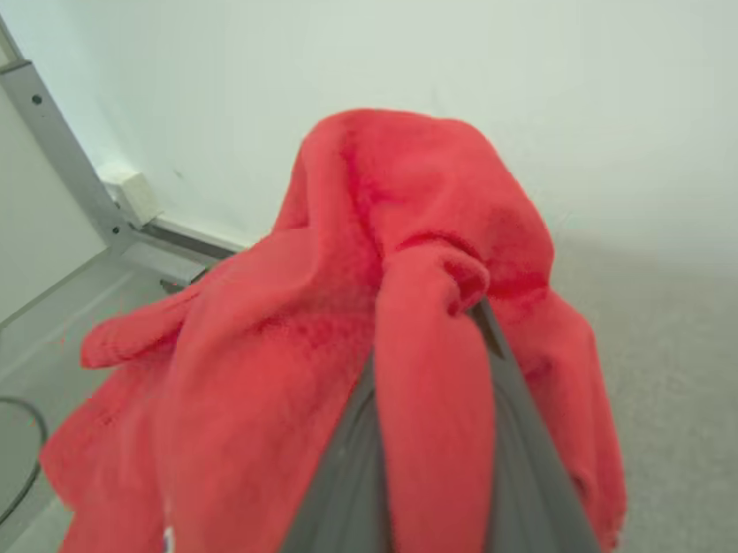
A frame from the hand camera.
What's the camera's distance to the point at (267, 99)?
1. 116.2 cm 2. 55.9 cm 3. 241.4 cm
2
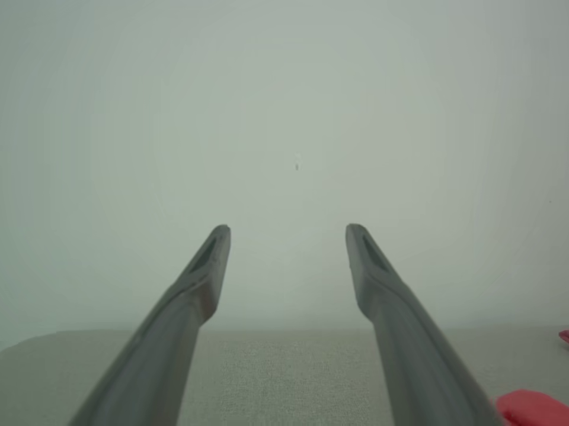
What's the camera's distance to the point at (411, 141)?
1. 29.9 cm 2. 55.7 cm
2
